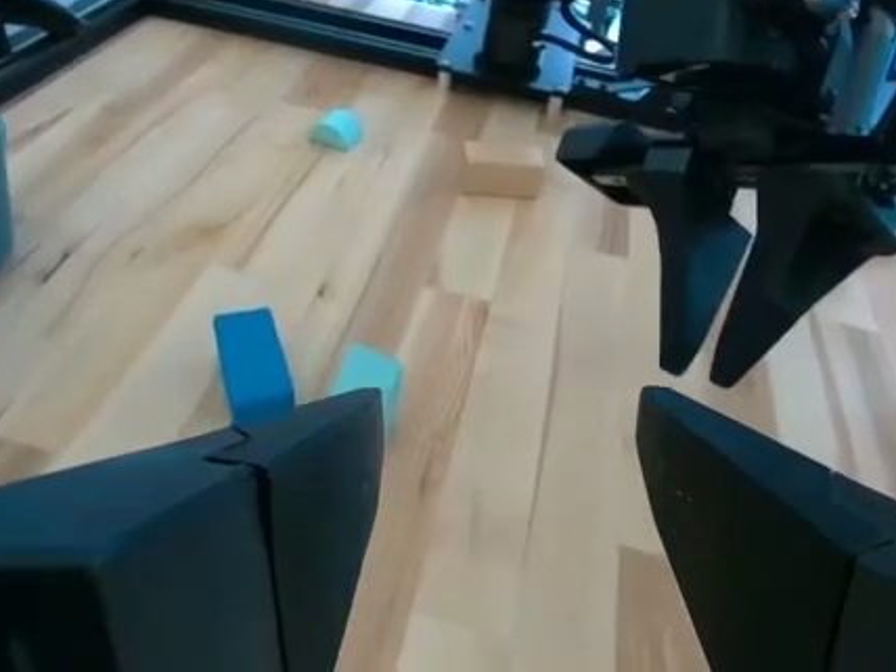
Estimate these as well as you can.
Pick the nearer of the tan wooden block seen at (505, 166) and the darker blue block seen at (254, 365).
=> darker blue block
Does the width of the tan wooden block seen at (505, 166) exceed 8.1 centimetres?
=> no
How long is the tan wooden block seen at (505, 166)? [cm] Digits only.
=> 6.0
